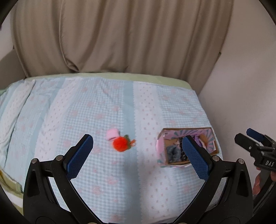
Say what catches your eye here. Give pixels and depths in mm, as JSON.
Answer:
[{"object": "pink roll", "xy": [112, 134], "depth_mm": 584}, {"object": "orange pompom toy", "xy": [121, 144], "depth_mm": 522}]

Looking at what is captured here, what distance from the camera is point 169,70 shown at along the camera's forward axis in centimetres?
91.7

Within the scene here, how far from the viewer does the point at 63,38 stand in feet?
1.701

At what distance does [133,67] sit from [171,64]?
0.345 meters

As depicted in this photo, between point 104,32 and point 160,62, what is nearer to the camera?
point 104,32

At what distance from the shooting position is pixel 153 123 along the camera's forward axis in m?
0.688

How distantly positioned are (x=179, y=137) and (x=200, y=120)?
0.353 metres

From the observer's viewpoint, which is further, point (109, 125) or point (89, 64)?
point (89, 64)

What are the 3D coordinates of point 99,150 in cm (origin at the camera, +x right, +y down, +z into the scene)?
(-19.9, 22.6, 51.7)

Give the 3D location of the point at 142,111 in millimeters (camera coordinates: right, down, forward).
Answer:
(43, 23, 739)

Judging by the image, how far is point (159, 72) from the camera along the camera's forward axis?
908 mm

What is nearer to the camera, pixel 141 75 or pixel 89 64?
pixel 89 64

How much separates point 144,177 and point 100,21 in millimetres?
1012

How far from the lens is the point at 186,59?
2.674 feet

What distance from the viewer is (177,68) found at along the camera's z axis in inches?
34.65

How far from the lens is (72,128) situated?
55.7cm

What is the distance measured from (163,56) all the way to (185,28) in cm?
32.1

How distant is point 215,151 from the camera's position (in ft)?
1.428
